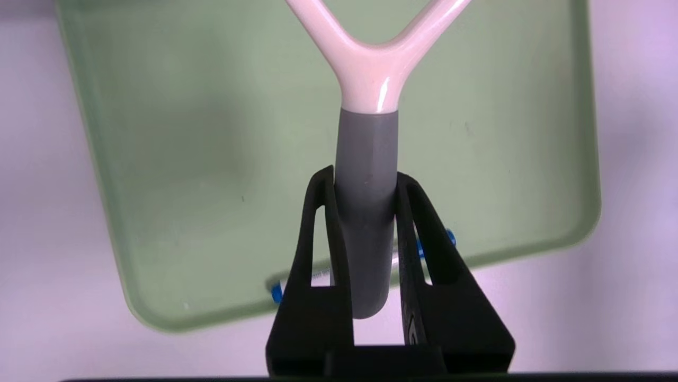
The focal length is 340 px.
[request] Who's closer to the camera, the surface at 278,94 or the surface at 581,328? Reply in plain English.
[reply] The surface at 278,94 is closer to the camera.
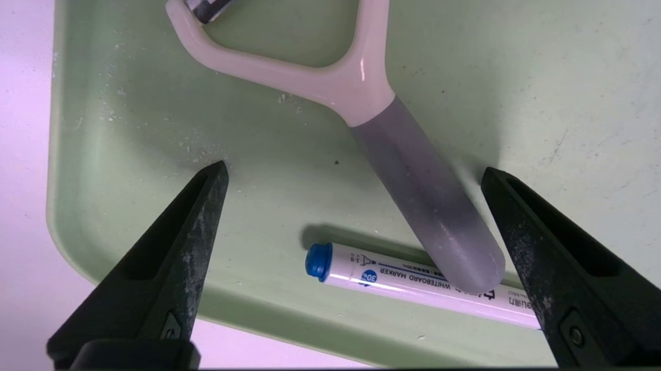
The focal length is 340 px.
[request] Who's closer to the camera, the surface at 190,280 or the surface at 486,242? Reply in plain English.
[reply] The surface at 190,280 is closer to the camera.
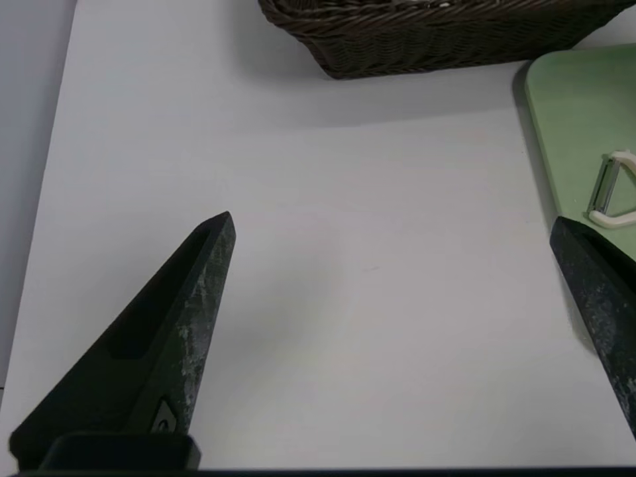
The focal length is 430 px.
[request] Who's closer to the camera, the surface at 515,181 or the surface at 609,442? Reply in plain English.
[reply] The surface at 609,442 is closer to the camera.
